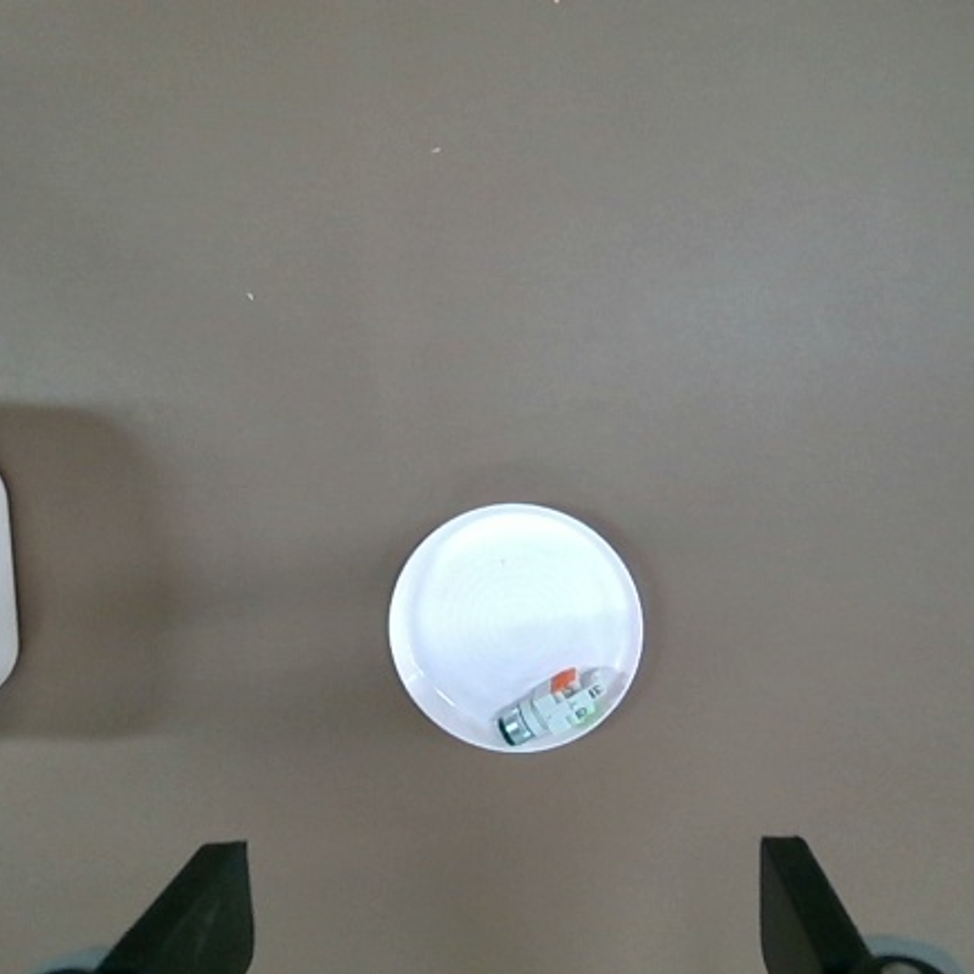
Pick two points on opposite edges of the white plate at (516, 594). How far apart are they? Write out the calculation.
Physical span ≈ 18.3 cm
Edge pixels: (390, 628), (641, 628)
Apparent span = 641 - 390 = 251 px
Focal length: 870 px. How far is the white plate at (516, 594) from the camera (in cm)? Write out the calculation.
Distance from the camera = focal length * physical span / apparent span = 870 * 18.3 / 251 = 63.4 cm
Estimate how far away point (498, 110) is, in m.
0.591
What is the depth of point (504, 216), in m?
0.601
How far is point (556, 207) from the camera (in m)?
0.599
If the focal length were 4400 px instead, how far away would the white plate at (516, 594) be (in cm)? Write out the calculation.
Distance from the camera = focal length * physical span / apparent span = 4400 * 18.3 / 251 = 320.8 cm
